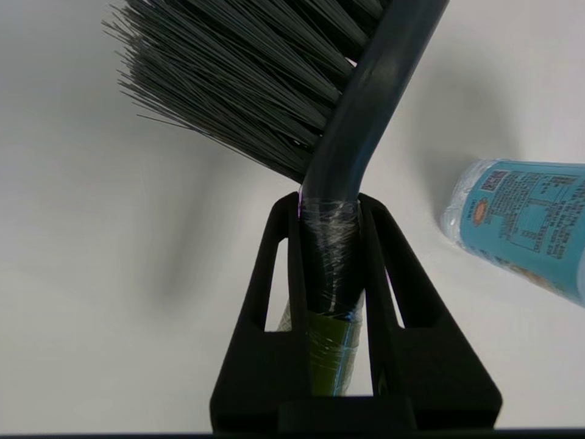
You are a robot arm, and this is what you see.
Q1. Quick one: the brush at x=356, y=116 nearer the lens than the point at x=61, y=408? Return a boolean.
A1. True

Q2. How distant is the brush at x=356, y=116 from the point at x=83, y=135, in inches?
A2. Roughly 6.6 inches

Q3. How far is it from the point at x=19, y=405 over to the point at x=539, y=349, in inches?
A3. Roughly 13.1 inches

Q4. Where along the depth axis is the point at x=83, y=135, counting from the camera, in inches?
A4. Roughly 8.4 inches

